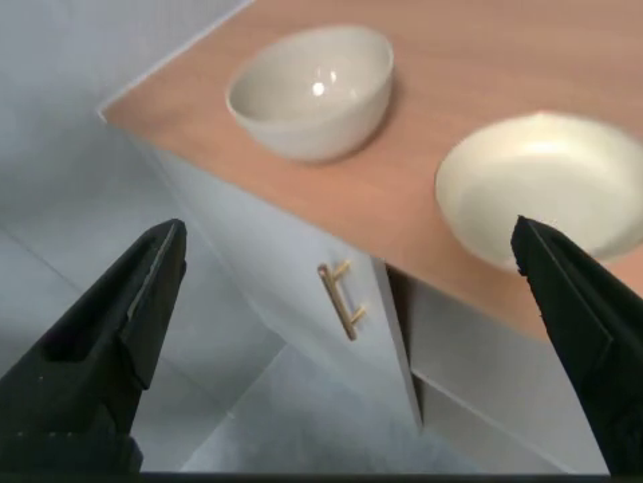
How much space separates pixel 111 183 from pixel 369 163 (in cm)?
43.8

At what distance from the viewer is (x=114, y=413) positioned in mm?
78

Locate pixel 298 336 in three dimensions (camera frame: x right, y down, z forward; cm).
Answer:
(-4.8, 19.3, 89.0)

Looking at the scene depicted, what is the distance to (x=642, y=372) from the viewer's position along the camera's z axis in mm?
72

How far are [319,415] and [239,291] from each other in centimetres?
34.8

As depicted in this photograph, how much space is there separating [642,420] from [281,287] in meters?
0.608

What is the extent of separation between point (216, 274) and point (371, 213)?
0.609 metres

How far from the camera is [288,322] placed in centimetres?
84.6

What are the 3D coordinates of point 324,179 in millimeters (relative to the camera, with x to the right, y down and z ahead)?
(3, -51, 358)

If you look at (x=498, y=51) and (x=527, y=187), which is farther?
(x=498, y=51)

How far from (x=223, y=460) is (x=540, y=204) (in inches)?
38.97

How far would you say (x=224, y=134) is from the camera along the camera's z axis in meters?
0.430

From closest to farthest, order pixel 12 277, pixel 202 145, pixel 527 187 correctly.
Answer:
pixel 527 187, pixel 202 145, pixel 12 277

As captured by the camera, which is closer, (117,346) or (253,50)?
(117,346)

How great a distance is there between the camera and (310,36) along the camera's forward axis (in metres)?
0.413

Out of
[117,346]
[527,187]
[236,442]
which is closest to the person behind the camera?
[117,346]

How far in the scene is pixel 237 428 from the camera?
106.0 cm

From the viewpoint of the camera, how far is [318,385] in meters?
1.047

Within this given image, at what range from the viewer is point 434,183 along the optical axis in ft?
1.049

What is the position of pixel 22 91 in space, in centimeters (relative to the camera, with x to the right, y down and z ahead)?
(-34.9, -17.4, 50.3)

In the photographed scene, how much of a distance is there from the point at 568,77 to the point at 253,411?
0.965 metres

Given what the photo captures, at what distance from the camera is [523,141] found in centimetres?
33.2

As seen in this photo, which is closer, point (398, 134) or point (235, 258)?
point (398, 134)
